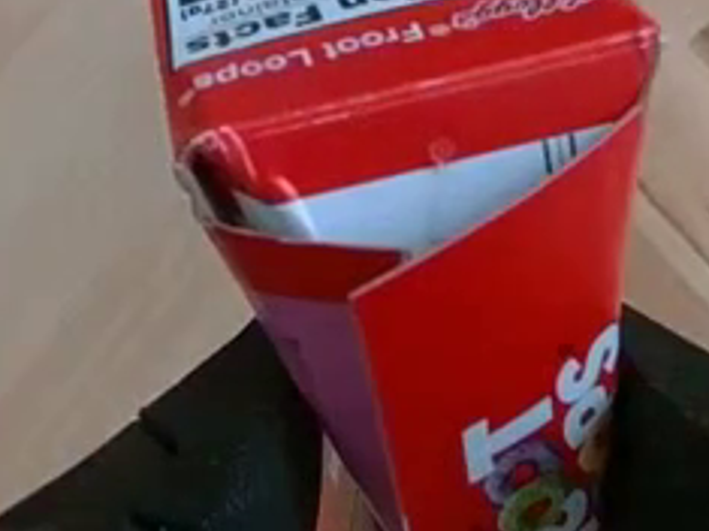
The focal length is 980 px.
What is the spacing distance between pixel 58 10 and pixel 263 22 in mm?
165

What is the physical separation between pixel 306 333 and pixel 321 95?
0.018 metres

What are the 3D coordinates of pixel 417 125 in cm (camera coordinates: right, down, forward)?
(0.4, -0.9, 6.1)

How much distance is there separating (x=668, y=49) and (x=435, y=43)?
29.8 centimetres

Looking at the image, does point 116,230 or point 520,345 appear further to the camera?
point 116,230

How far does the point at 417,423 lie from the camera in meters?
0.074

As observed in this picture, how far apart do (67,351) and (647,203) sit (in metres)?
0.211

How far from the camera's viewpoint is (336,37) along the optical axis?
0.065 metres

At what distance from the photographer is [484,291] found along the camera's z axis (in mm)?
68

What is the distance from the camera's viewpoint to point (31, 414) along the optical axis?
23.6cm

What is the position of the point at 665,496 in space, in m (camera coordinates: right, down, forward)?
(0.025, 0.018, 0.081)

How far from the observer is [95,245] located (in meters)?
0.225

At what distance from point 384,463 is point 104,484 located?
21 millimetres

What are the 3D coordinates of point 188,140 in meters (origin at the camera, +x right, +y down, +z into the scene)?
(-0.010, -0.008, 0.061)

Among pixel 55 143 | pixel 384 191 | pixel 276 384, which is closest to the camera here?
pixel 384 191

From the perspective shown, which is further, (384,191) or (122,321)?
(122,321)

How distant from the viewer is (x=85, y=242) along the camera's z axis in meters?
0.225

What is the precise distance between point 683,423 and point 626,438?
1.2 cm

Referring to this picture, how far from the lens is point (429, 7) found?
66 millimetres

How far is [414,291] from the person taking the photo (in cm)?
6.6

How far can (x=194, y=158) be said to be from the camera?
61 millimetres

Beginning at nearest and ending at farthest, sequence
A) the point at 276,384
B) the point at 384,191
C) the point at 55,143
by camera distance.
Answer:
the point at 384,191, the point at 276,384, the point at 55,143

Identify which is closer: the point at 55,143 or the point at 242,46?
the point at 242,46
